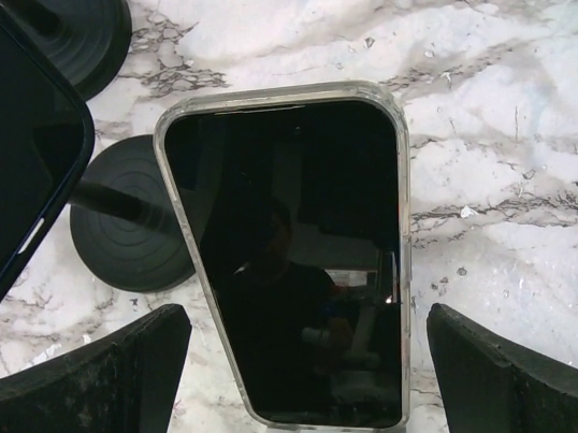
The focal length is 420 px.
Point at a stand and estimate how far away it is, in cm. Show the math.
Position in the image: (128, 239)
Opposite edges: (101, 153), (146, 292)
Apparent size = √((146 − 101)² + (292 − 153)²) = 146 px
Real size ≈ 10.6 cm
Distance = focal length × real size ÷ apparent size = 420 × 10.6 ÷ 146 = 30.5 cm
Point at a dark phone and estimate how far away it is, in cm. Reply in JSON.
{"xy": [32, 120], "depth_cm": 9.9}
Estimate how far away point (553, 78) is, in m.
0.260
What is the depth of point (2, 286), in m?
0.096
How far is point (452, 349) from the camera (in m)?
0.121
